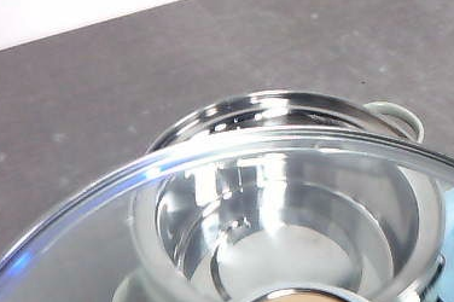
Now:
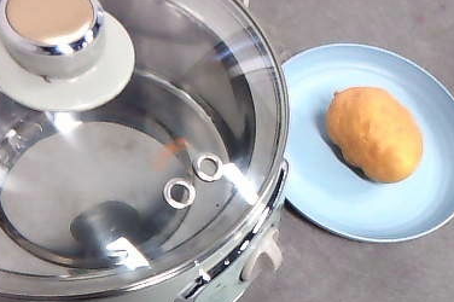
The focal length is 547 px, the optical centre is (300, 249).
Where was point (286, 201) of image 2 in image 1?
[438, 299]
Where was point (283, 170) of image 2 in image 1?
[442, 261]
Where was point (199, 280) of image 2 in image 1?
out of view
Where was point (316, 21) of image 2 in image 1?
out of view
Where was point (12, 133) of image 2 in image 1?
[235, 224]
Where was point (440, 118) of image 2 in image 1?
out of view
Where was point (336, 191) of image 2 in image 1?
out of view
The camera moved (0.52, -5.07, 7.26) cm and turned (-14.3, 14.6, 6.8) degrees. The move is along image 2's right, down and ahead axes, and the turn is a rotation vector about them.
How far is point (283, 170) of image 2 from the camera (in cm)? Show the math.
Same point in image 1: (442, 261)
Lens distortion: small
Corrected for the turn = (442, 261) rotated by (14.3, -14.6, -6.8) degrees = (293, 115)
Shift in y = 115 - 170 = -55 px
Pixels from centre = 115 - 249 = -134 px
Depth = (focal length × move down - pixels from centre × move ahead) / shift = (547 × (-5.07) - (-134) × 7.26) / (-55) = (-2773.29 - (-972.84)) / (-55) = -1800.45 / (-55) = 32.7 cm
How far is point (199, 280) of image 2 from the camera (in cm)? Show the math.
Same point in image 1: out of view, so can't triangulate
Estimated depth ≈ 29.9 cm
